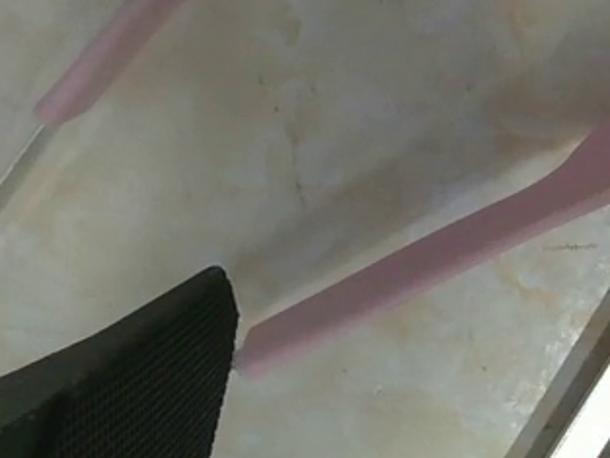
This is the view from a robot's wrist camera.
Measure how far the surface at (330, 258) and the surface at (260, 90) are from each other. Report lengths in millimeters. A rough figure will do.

Approximately 43 millimeters

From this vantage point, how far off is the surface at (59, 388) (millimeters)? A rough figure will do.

Approximately 98 millimeters

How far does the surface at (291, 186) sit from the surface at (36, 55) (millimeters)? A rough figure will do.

Approximately 63 millimeters

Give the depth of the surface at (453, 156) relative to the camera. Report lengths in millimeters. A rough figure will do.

Approximately 196 millimeters

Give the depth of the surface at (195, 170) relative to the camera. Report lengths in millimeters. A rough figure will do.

Approximately 203 millimeters

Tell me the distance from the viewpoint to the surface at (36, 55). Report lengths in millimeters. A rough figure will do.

Approximately 198 millimeters

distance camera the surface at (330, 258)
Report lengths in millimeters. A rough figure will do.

Approximately 207 millimeters

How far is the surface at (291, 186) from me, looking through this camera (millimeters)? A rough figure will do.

Approximately 202 millimeters

